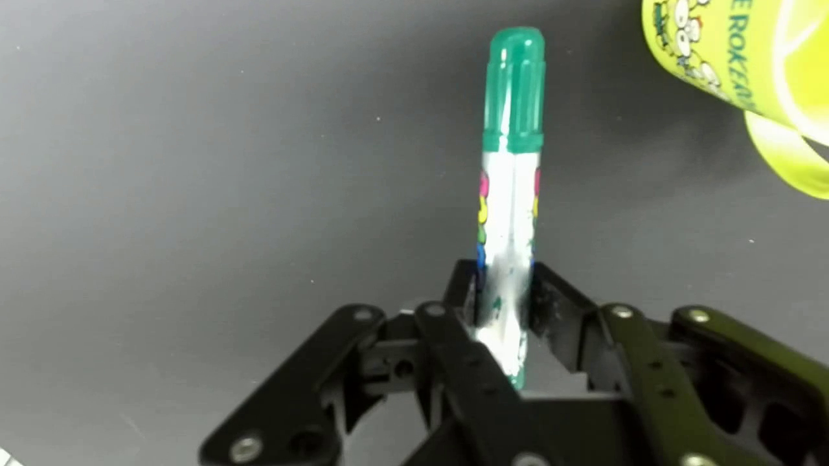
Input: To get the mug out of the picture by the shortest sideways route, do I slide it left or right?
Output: right
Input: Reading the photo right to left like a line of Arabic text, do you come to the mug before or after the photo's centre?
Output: before
